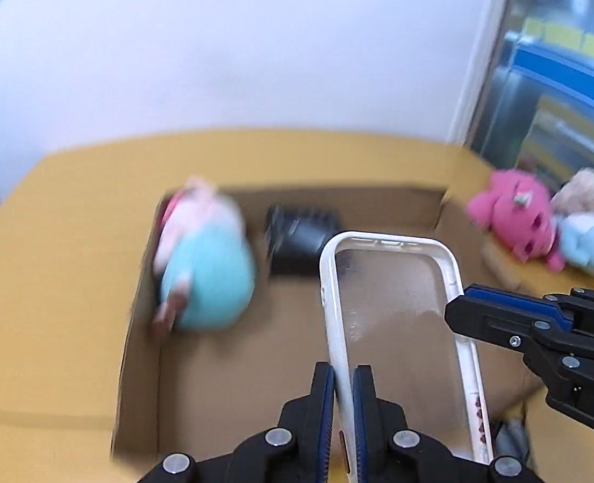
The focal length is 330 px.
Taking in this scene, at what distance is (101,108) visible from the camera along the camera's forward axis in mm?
752

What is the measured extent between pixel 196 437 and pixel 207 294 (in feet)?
0.426

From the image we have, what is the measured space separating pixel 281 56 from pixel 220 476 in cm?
90.6

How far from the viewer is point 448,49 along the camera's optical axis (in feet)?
2.670

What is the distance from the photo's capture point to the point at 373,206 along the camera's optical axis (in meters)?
0.497

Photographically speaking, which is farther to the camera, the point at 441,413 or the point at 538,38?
the point at 538,38

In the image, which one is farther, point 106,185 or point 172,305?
point 106,185

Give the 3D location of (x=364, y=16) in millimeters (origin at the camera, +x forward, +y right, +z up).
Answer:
(736, 155, 619)

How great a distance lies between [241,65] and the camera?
779mm

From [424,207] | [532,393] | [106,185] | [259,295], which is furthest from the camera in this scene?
[106,185]

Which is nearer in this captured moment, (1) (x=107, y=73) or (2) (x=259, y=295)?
(2) (x=259, y=295)

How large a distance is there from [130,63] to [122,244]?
0.564 metres

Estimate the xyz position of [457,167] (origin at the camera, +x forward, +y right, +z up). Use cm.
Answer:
(83.9, 44.2, 22.2)

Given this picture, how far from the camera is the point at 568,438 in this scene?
235 mm

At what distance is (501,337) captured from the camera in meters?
0.109

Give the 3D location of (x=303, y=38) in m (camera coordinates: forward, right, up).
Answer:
(0.758, -0.002, 0.540)

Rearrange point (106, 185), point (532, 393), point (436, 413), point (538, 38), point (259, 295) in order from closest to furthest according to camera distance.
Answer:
point (436, 413) < point (532, 393) < point (259, 295) < point (106, 185) < point (538, 38)

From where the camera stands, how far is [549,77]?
67.8 centimetres

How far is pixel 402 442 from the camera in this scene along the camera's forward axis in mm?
66

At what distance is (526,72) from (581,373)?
109.7cm

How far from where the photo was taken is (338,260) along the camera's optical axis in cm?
14.1

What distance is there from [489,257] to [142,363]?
1.378 feet

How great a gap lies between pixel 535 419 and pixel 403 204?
0.370 metres
